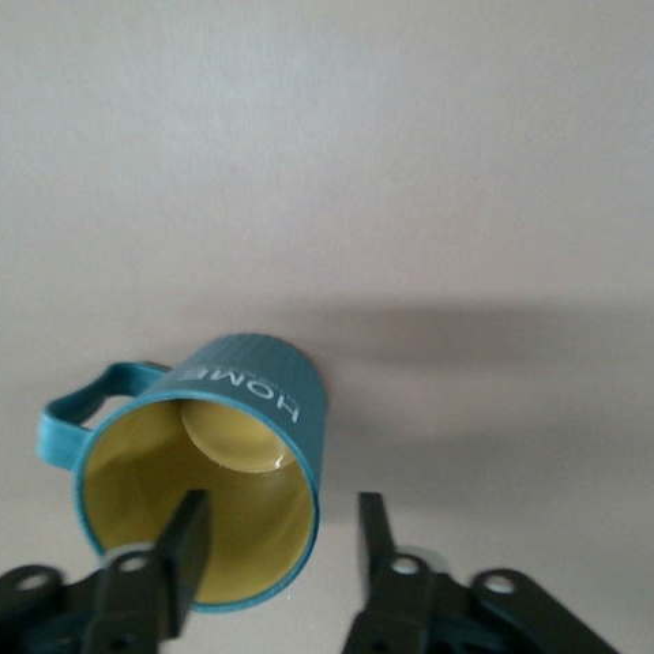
does the dark teal ribbed cup at (239,442) fall within 6 cm of gripper tips
Answer yes or no. Answer: no
